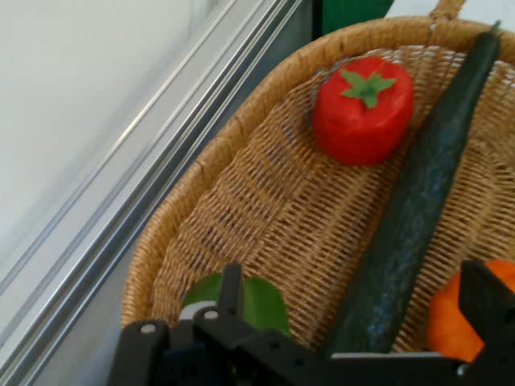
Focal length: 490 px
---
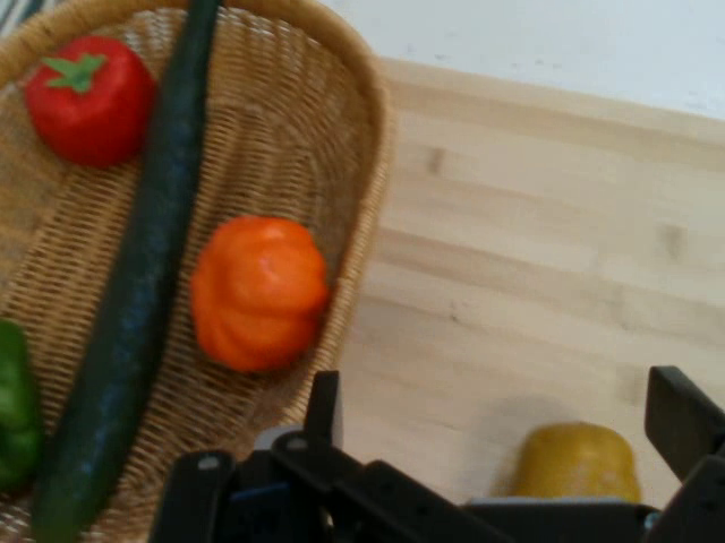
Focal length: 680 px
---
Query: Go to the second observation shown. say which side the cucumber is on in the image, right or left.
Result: Left
